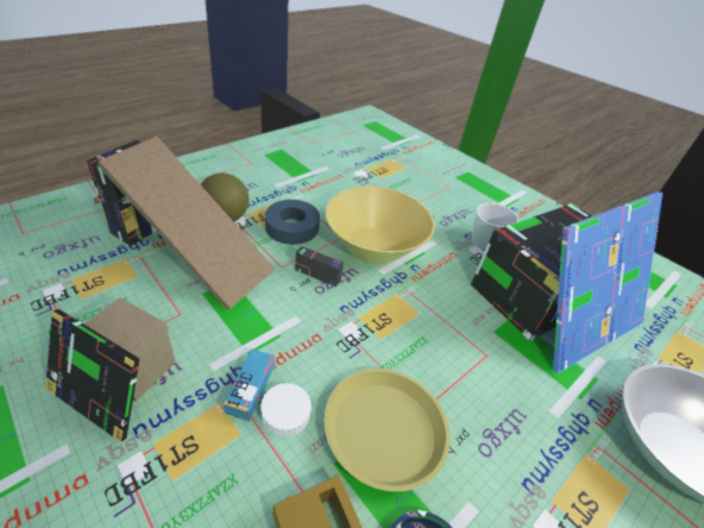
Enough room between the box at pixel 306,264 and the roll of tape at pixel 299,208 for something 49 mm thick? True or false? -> false
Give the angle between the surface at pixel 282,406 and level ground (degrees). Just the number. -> 0
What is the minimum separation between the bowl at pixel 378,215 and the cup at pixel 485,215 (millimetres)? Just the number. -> 59
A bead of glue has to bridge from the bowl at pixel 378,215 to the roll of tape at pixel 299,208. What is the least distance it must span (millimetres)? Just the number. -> 20
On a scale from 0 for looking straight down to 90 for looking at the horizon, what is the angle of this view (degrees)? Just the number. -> 48
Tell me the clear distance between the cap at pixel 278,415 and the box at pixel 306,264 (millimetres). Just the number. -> 130
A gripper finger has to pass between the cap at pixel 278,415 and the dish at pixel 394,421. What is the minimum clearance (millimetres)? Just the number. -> 12
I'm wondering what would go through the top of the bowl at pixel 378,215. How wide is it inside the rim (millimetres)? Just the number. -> 119
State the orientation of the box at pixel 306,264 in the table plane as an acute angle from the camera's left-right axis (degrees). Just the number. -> 24
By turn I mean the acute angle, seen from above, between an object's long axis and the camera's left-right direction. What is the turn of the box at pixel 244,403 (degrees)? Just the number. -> 76
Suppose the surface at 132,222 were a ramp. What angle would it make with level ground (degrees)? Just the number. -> 90
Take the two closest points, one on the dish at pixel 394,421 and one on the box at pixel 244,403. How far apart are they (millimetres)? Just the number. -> 55
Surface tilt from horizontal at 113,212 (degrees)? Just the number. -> 90
